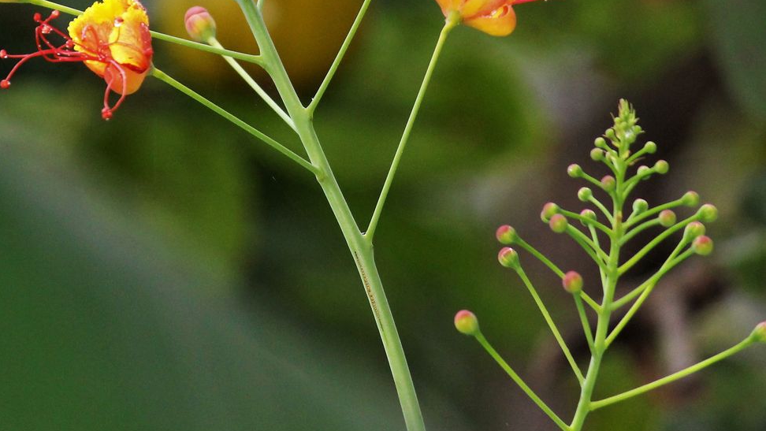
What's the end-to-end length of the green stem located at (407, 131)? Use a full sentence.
Measured along its longest side, the green stem located at (407, 131) is about 2.8 in.
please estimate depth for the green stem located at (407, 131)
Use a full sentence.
Seen from the camera, the green stem located at (407, 131) lies at a depth of 22.8 in.
